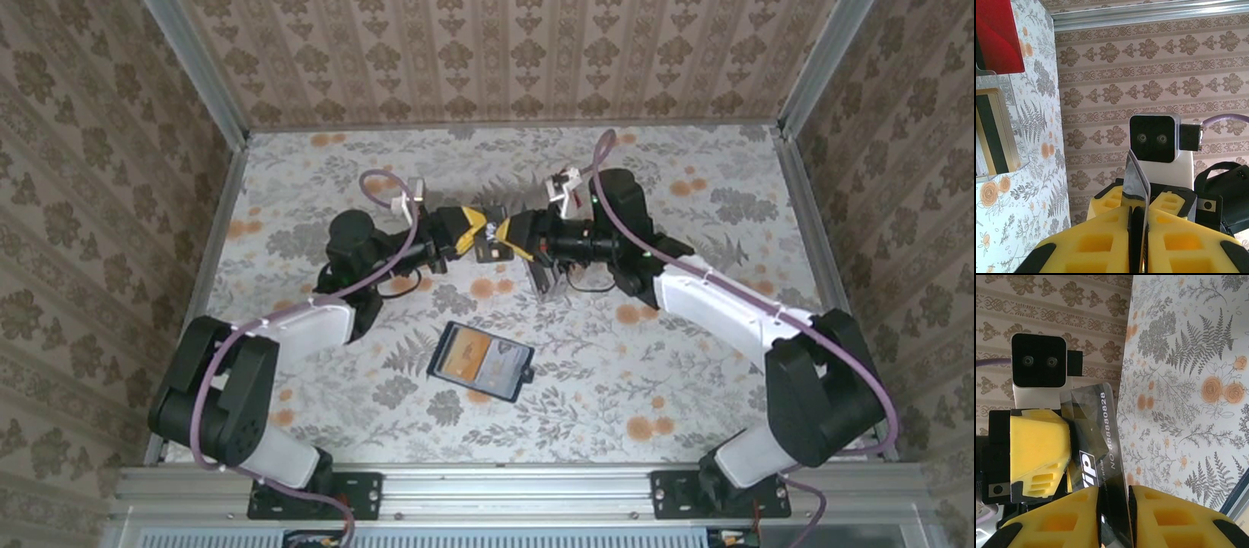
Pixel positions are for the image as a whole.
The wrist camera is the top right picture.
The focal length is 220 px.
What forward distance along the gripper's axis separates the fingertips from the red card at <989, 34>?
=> ~7.1in
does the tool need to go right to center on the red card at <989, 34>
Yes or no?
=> No
